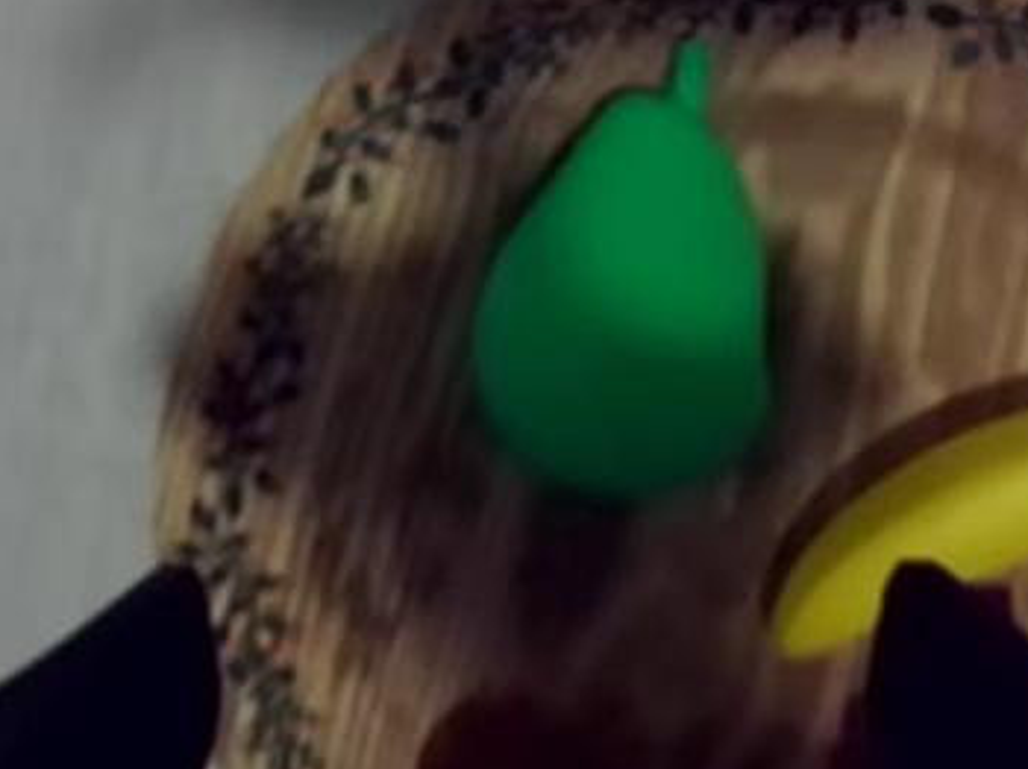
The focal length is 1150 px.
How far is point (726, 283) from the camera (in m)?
0.217
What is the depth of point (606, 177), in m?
0.222
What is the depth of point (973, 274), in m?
0.257
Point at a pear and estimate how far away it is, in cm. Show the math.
Position in the image: (621, 321)
Opposite edges: (614, 97), (624, 499)
Apparent size = √((624 − 614)² + (499 − 97)²) = 402 px
Real size ≈ 8.2 cm
Distance = focal length × real size ÷ apparent size = 1150 × 8.2 ÷ 402 = 23.5 cm
